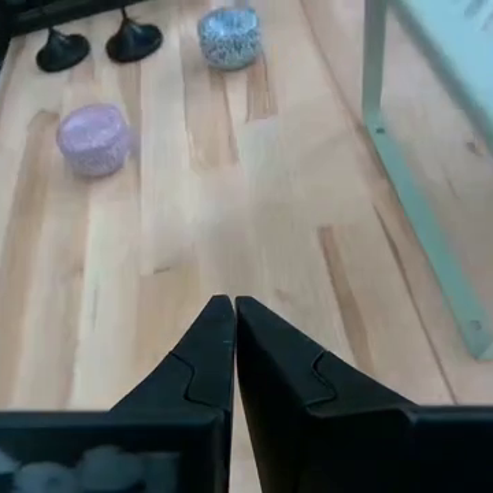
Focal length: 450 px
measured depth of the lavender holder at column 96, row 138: 37 centimetres
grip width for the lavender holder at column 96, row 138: 6 centimetres
